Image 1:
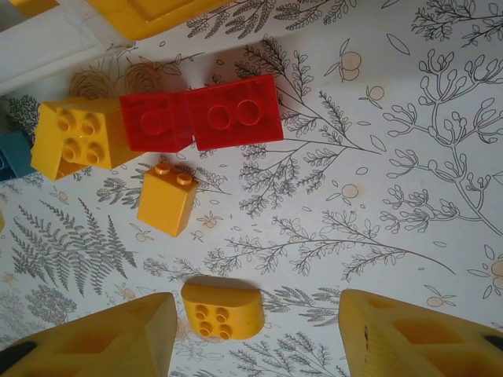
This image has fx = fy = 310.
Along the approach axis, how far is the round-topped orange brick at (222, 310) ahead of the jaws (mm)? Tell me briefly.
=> Looks like 91 mm.
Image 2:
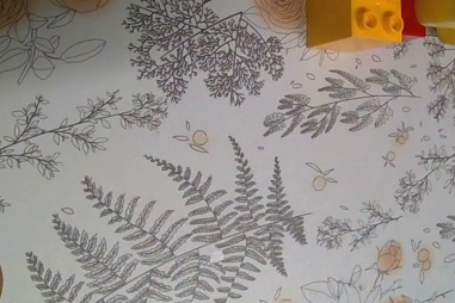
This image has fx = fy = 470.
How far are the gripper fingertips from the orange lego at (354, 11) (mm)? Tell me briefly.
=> Approximately 159 mm.
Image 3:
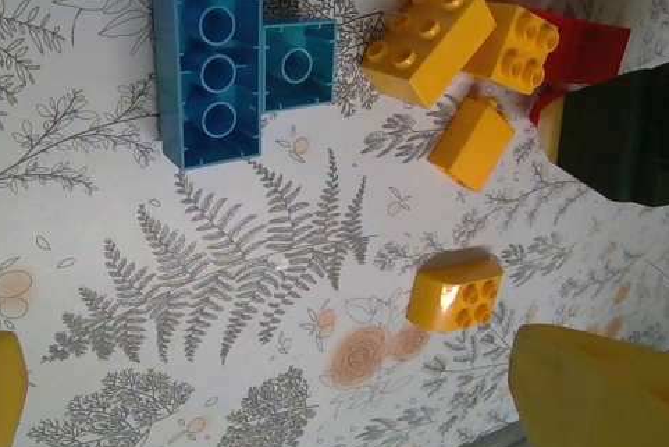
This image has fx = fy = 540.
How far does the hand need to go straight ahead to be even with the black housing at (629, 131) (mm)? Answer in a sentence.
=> It's 150 mm.
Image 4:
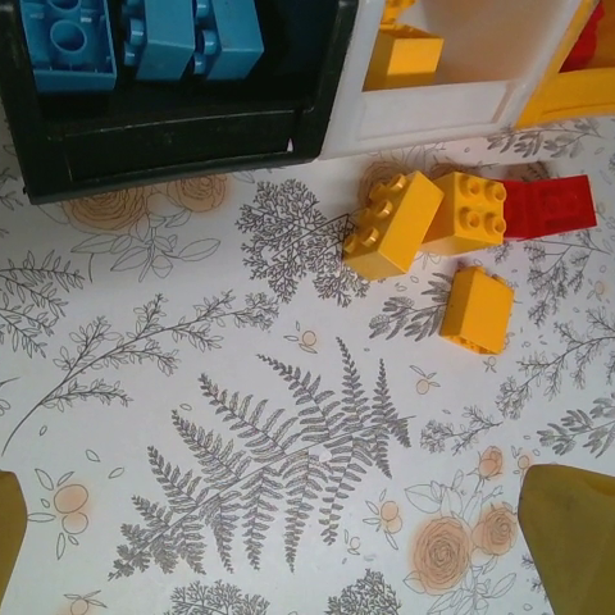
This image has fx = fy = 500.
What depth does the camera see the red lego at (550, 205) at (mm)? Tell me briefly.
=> Depth: 284 mm.
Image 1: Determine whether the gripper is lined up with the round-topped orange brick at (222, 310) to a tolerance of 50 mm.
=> no
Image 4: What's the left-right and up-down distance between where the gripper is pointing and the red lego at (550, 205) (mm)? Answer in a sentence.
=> Slide 163 mm to the right and 1 mm up.
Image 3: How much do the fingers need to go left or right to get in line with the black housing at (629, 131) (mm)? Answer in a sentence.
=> My estimate is 163 mm to the right.
